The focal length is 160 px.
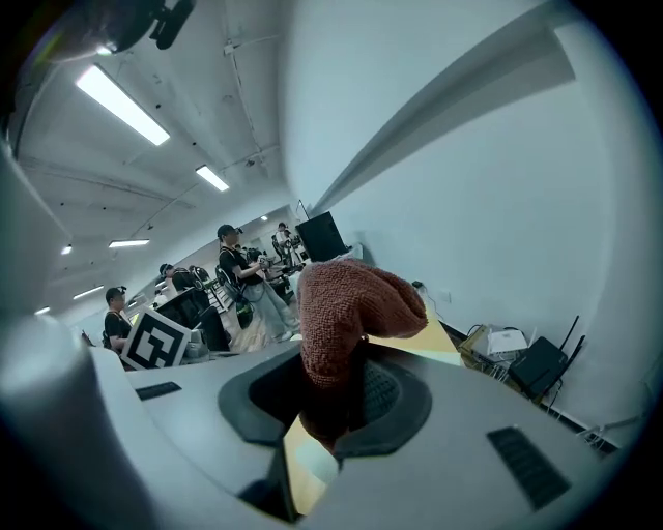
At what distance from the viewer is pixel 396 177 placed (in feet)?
3.058

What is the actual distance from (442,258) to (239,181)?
491.8 centimetres

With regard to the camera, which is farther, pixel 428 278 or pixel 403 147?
pixel 428 278

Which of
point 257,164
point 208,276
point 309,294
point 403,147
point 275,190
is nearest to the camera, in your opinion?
point 309,294

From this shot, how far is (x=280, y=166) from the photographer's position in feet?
12.541

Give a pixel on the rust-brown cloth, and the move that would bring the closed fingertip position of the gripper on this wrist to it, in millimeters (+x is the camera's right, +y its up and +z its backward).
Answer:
(352, 296), offset (18, 36, 34)

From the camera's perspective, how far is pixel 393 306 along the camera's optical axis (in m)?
0.077

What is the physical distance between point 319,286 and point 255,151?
4.158 m

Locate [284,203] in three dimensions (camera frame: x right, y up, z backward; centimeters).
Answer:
(-138.3, 177.1, -449.1)

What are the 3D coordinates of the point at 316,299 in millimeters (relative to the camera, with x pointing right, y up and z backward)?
(-7, -19, -77)

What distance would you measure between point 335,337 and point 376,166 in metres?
1.284

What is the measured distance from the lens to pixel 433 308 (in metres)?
1.124

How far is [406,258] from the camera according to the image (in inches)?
48.30

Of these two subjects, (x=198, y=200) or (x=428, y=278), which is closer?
(x=428, y=278)

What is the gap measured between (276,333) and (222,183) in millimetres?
3291

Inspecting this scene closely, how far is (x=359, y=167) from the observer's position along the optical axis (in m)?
1.233

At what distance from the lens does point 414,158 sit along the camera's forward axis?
0.727 metres

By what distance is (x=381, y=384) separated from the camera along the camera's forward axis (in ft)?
0.188
